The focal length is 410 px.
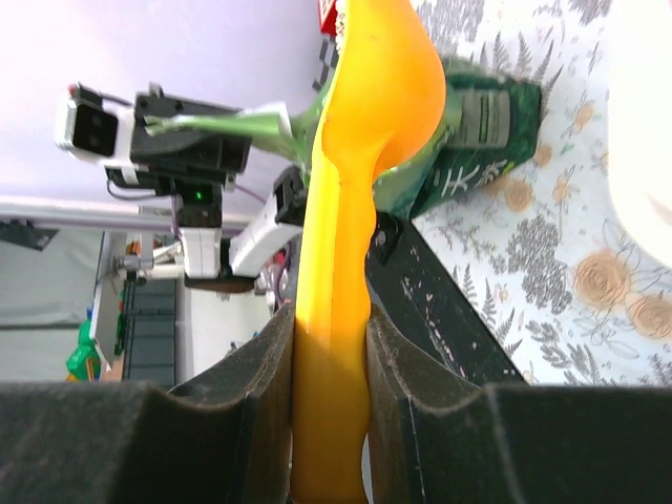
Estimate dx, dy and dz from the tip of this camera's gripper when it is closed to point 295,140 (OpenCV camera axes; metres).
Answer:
(-0.026, -0.098, 0.131)

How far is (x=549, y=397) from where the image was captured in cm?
3.4

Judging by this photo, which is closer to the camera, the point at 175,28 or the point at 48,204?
the point at 175,28

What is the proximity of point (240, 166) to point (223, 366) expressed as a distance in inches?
12.87

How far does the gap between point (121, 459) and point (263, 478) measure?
4.5 centimetres

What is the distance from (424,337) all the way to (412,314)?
0.120ft

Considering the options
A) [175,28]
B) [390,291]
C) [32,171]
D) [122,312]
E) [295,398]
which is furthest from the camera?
[122,312]

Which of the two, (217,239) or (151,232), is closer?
(217,239)

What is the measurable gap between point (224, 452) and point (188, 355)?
109.55 inches

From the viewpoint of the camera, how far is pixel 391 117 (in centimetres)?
14.3

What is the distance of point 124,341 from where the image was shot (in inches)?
100.34

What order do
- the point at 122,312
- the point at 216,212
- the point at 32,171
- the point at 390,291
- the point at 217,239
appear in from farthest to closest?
the point at 122,312 > the point at 32,171 > the point at 217,239 > the point at 390,291 > the point at 216,212

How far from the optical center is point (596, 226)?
30.1cm

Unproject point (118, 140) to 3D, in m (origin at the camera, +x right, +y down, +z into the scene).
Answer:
(-0.202, -0.108, 0.379)

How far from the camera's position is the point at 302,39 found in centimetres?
75.6

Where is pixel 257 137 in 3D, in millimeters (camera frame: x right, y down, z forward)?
(-56, -85, 291)

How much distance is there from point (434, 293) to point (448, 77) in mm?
240

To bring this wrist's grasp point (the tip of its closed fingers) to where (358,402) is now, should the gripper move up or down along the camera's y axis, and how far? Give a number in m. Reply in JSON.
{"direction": "down", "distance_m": 0.021}

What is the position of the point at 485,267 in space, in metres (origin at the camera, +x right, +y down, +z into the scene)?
(0.146, 0.010, 0.402)

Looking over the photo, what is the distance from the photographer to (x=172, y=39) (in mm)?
695

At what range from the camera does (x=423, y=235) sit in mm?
501

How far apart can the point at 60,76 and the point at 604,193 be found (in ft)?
2.630

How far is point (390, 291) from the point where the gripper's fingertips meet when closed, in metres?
0.424

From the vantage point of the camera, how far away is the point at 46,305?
2.920 m

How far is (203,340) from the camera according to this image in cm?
272.1

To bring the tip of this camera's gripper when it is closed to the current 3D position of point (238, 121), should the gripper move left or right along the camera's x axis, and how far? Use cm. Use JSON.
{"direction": "left", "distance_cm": 6.5}

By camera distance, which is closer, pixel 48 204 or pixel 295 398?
pixel 295 398
